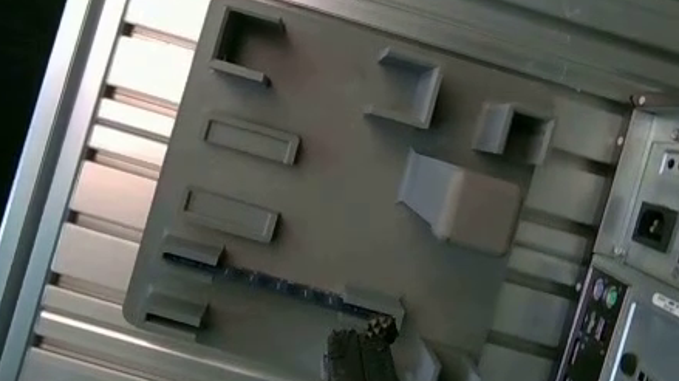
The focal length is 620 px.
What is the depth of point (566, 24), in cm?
37.8
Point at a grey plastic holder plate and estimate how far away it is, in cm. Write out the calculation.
Pixel: (331, 192)
Opposite edges: (292, 368), (389, 37)
Size in the image = √((389 − 292)² + (368 − 37)²) = 345 px
Real size ≈ 20.8 cm
Distance from the camera = focal length × real size ÷ size in the image = 620 × 20.8 ÷ 345 = 37.4 cm
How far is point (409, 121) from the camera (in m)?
0.333
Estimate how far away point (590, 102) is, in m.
0.379
